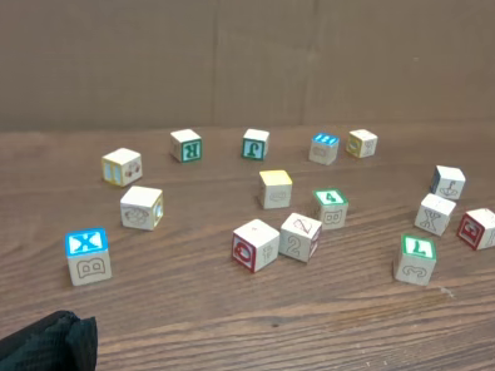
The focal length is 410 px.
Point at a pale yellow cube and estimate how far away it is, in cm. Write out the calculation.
Position in the image: (275, 188)
Opposite edges: (275, 171), (277, 208)
Size in pixels = √((277 - 275)² + (208 - 171)²) = 37 px
Physical size ≈ 4.1 cm
Distance = focal length × physical size / size in pixels = 410 × 4.1 / 37 = 45.4 cm
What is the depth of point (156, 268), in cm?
34.7
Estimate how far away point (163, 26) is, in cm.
54.5
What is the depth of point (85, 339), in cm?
9.9
